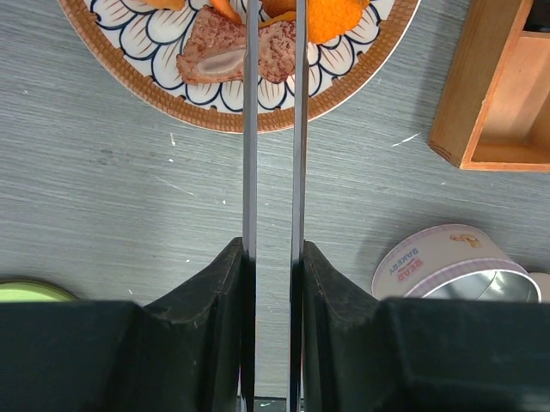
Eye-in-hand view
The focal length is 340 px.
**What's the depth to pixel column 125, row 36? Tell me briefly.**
Pixel column 125, row 36 sits about 0.198 m away.

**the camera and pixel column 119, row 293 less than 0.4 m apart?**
Yes

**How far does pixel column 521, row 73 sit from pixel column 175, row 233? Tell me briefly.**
approx 0.307 m

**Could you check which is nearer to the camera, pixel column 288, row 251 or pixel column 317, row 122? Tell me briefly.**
I'd say pixel column 317, row 122.

